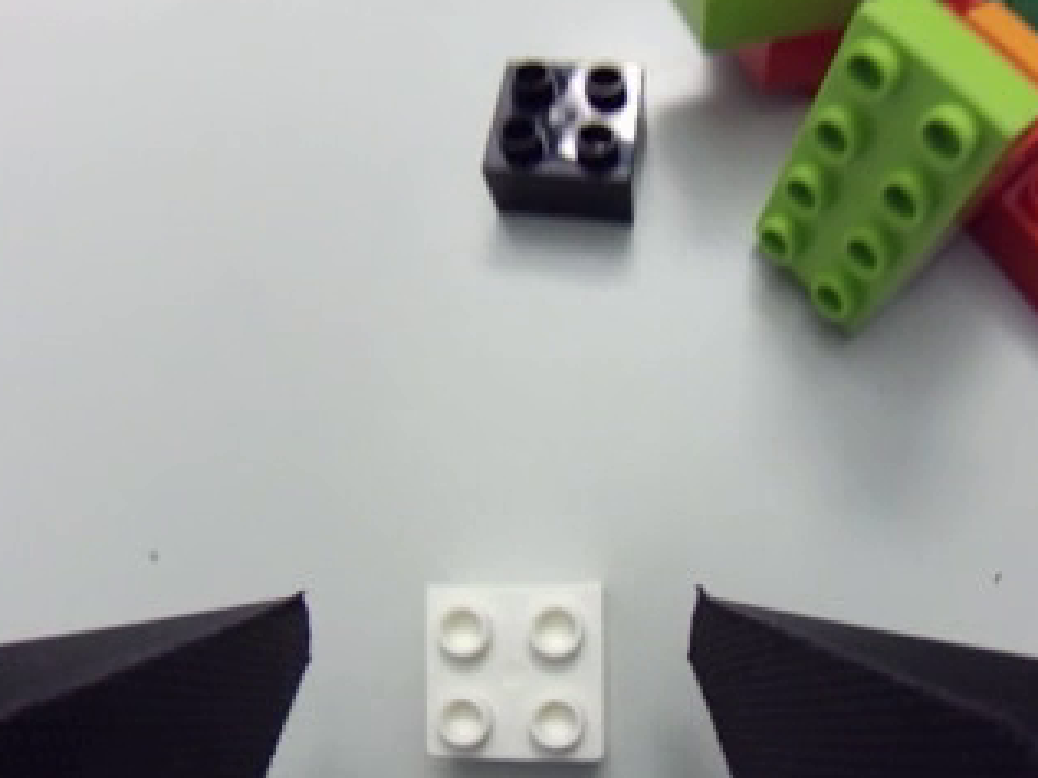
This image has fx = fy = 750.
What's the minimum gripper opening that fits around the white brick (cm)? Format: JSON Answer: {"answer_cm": 3.1}
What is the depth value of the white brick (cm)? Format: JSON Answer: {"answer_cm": 12.2}
